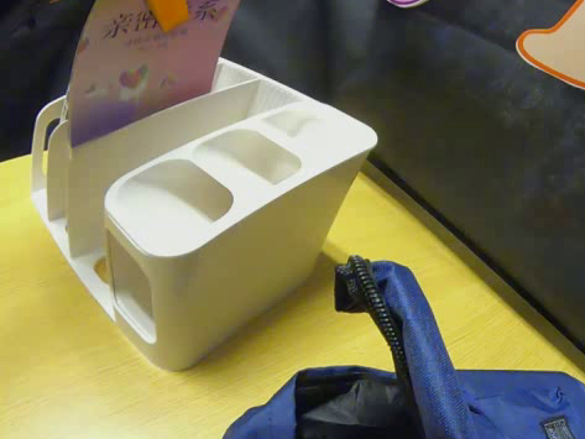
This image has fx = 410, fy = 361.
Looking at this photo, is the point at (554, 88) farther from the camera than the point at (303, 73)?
no
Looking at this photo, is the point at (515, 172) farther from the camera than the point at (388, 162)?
no
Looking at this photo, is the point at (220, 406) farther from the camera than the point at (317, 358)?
no
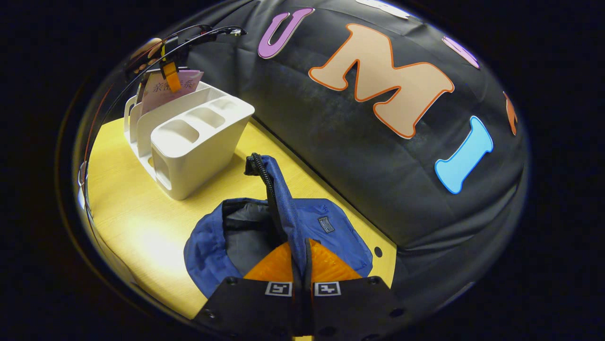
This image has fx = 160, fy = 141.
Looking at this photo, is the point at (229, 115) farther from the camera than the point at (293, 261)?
yes
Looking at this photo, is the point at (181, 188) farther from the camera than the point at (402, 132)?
no
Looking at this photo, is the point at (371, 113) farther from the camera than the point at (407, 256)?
no
